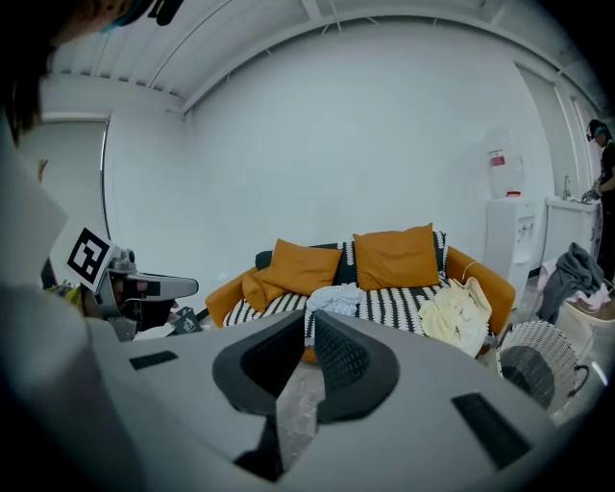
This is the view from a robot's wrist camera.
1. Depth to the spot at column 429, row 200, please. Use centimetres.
82.1 cm
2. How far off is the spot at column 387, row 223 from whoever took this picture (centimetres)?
95.7 cm
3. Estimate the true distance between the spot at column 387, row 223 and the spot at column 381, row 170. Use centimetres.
37.5 cm
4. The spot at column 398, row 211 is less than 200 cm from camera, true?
Yes
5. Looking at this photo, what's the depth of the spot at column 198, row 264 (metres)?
1.521 m
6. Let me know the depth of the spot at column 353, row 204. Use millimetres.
1004 mm
